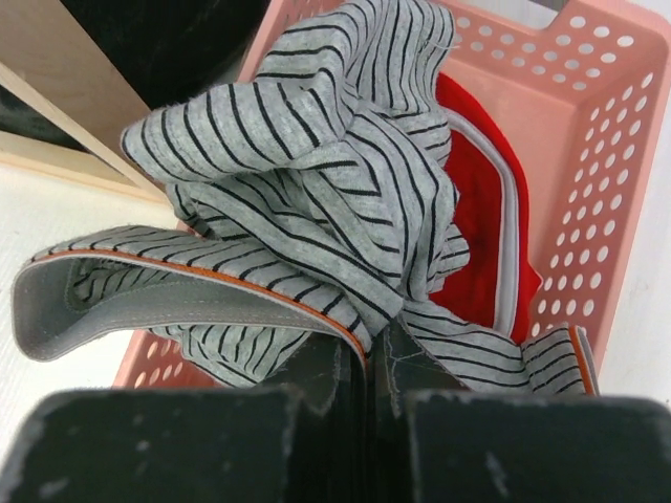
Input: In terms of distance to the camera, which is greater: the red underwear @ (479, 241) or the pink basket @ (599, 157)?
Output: It's the pink basket.
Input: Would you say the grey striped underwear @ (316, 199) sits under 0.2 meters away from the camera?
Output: Yep.
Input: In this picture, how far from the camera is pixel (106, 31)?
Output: That's 0.184 meters.
